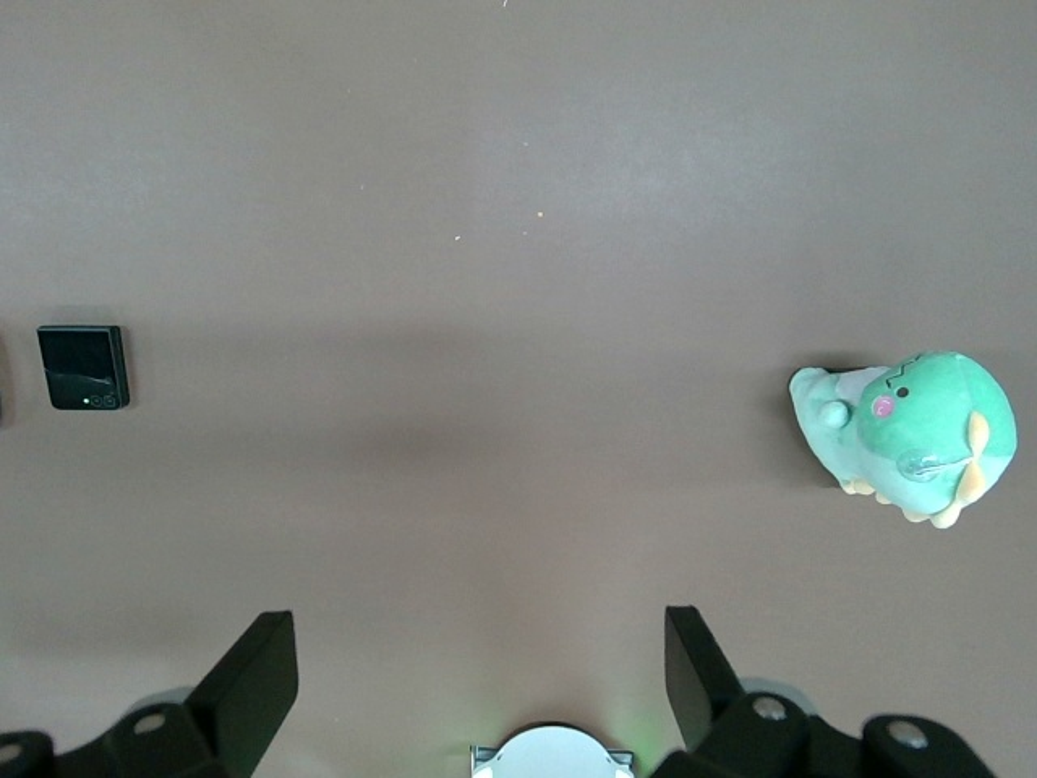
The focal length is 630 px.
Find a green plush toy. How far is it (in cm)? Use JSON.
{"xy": [916, 433], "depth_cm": 45.9}
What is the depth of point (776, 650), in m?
0.69
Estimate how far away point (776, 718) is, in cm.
10.0
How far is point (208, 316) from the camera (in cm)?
61.4
